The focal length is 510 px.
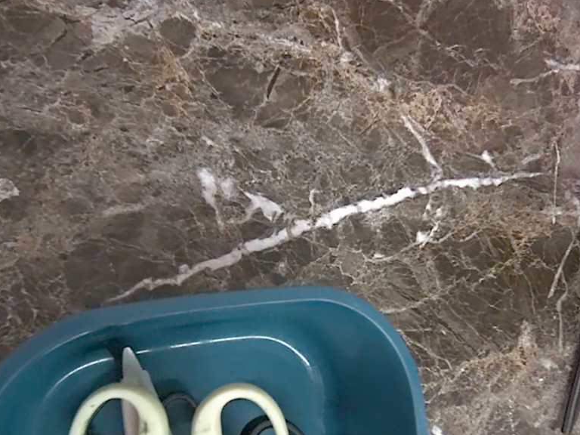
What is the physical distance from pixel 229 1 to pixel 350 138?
0.284 feet

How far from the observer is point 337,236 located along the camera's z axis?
269 mm

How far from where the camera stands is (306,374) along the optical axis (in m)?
0.243

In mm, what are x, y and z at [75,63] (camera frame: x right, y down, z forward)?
(-91, -59, 233)

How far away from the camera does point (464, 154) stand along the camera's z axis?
0.313m

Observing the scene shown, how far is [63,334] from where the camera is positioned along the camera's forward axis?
15.1 cm

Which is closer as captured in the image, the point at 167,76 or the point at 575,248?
the point at 167,76

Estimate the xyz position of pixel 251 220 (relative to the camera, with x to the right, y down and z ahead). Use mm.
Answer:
(-19, 3, 252)

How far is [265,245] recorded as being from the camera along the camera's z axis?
25.2 centimetres

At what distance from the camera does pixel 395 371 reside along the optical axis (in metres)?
0.200

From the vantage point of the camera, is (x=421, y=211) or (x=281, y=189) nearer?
(x=281, y=189)

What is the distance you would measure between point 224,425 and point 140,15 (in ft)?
0.586

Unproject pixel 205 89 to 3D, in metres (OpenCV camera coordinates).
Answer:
(-0.040, -0.054, 0.255)

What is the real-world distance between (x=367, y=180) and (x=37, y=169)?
6.28 inches

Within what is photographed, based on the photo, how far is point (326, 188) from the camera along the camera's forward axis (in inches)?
10.69

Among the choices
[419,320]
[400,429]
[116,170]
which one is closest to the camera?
[400,429]

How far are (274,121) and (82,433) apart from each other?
161 mm

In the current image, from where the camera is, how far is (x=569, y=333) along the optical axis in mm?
327

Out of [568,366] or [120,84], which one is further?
[568,366]

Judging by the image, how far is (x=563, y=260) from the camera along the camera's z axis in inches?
13.17

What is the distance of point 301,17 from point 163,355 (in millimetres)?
176

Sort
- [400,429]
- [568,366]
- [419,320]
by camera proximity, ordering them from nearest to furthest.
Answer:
[400,429]
[419,320]
[568,366]

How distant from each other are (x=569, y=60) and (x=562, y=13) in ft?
0.098
